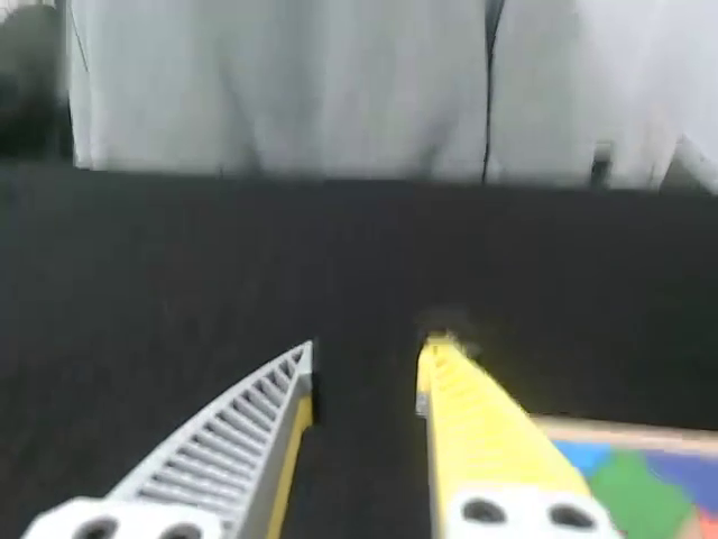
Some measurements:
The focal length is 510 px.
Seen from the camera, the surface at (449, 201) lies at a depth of 37.9 centimetres.
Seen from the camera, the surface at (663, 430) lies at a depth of 22.9 centimetres.
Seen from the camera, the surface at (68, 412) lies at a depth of 24.5 centimetres.
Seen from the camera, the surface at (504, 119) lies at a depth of 61.4 centimetres.
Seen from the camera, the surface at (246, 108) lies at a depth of 58.8 centimetres.
